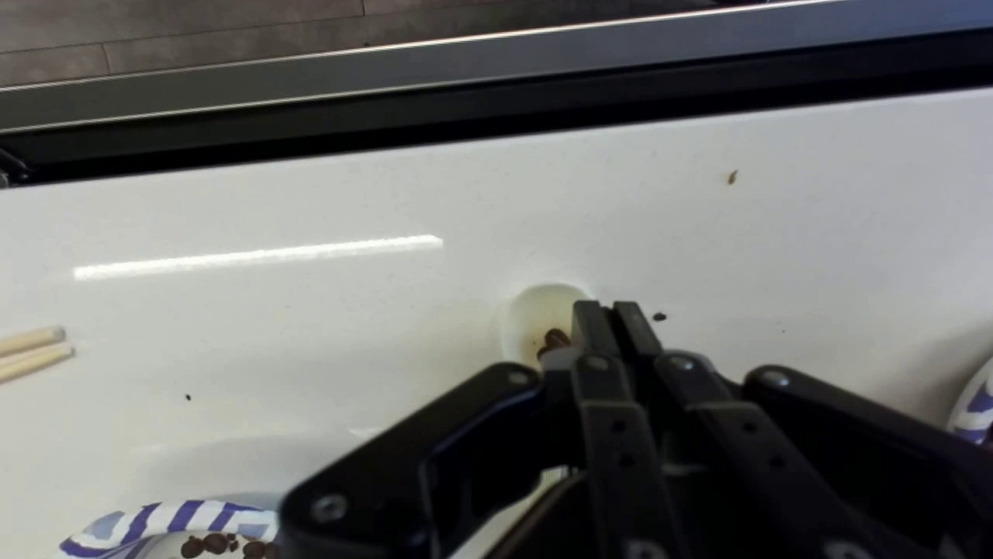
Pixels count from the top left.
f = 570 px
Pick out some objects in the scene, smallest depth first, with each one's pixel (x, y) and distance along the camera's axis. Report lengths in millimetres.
blue white striped bowl: [140, 534]; 190 mm
brown coffee bean: [555, 338]; 205 mm
wooden chopstick: [43, 336]; 211 mm
wooden chopstick: [10, 369]; 213 mm

